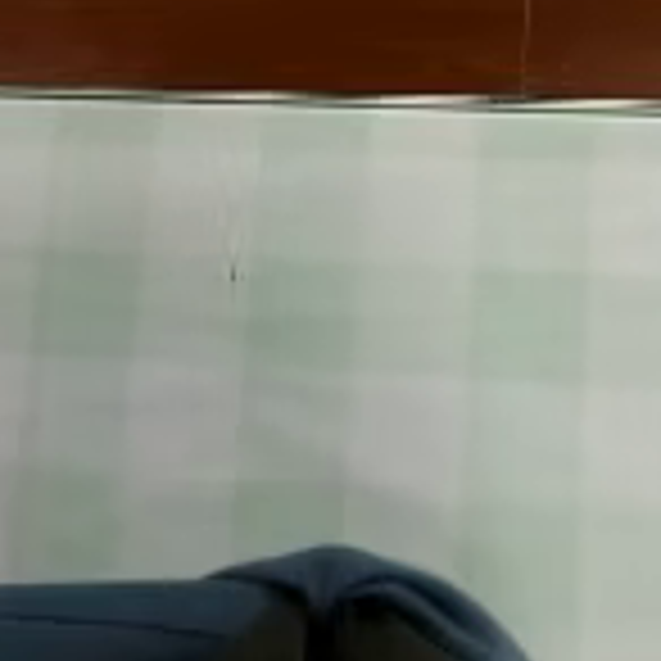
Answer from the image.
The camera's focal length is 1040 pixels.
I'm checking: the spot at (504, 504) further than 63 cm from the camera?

no

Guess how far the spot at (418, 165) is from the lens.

approximately 39.0 cm

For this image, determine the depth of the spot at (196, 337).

approximately 38.1 cm

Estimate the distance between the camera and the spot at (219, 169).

approximately 39.5 cm

